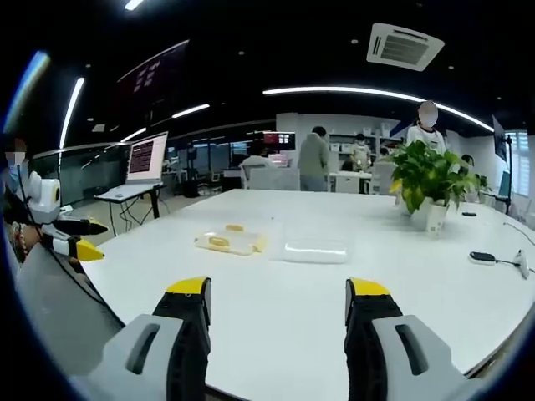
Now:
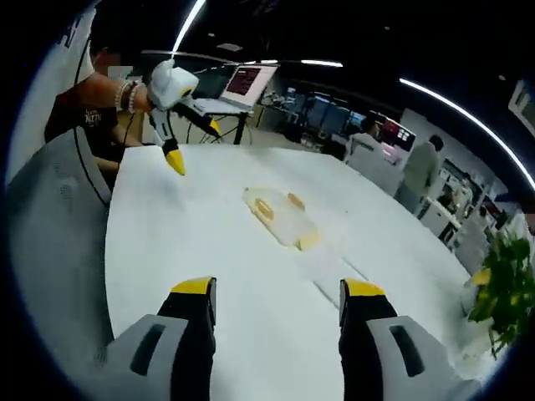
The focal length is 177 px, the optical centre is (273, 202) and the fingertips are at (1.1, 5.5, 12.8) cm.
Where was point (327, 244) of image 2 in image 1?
[275, 239]
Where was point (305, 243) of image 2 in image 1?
[260, 247]
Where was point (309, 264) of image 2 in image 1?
[272, 255]
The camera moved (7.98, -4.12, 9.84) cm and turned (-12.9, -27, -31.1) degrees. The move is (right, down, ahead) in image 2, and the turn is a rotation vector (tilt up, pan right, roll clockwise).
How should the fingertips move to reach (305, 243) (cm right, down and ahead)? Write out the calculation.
Match in image 1: (260, 247)
Lens distortion: too large to triangulate
Estimated depth ≈ 33.6 cm
Right of the camera ≈ 6.1 cm
Down from the camera ≈ 8.0 cm
From the fingertips = (right, down, depth) − fingertips = (6.1, 8.0, 33.6) − (1.1, 5.5, 12.8) = (5.0, 2.5, 20.8) cm
If I closed now, would that point be between the fingertips? no
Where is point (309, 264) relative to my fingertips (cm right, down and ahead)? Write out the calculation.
Match in image 1: (272, 255)
Lens distortion: too large to triangulate
Estimated depth ≈ 29.5 cm
Right of the camera ≈ 6.3 cm
Down from the camera ≈ 10.8 cm
From the fingertips = (right, down, depth) − fingertips = (6.3, 10.8, 29.5) − (1.1, 5.5, 12.8) = (5.2, 5.3, 16.7) cm
If I closed now, would that point be between the fingertips? no
